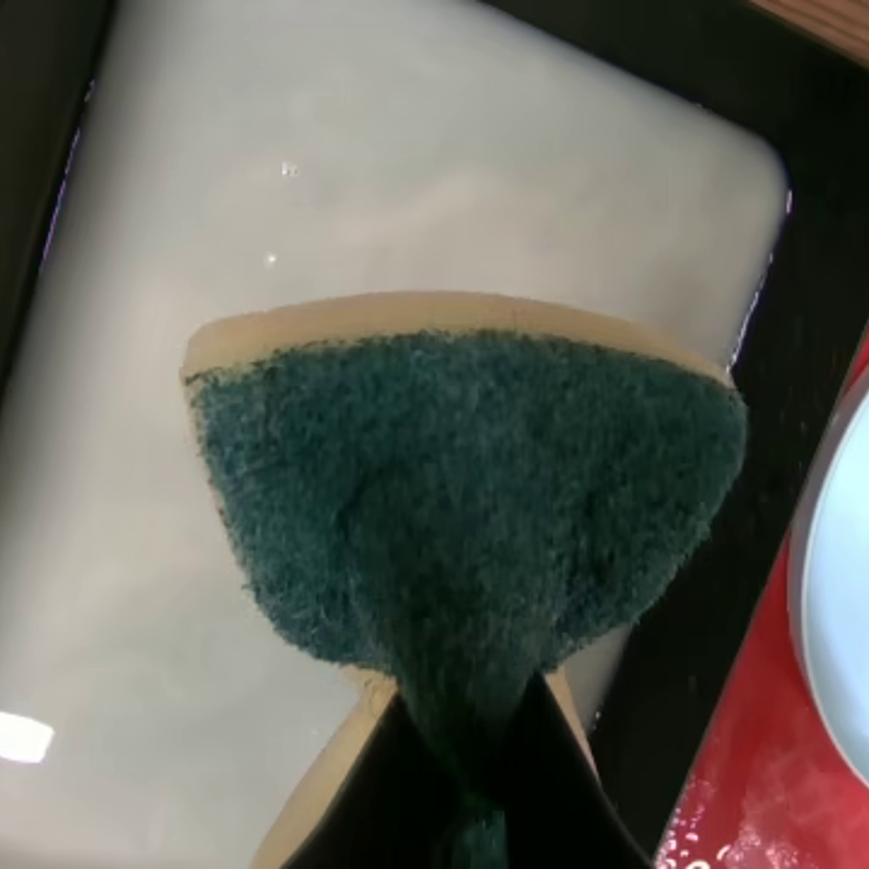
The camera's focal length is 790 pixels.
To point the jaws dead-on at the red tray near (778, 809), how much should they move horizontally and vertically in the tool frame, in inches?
Move 3.8 inches right and 5.7 inches down.

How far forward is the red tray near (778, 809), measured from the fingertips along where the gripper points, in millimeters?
101 millimeters or so.

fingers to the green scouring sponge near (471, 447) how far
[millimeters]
41 millimeters.

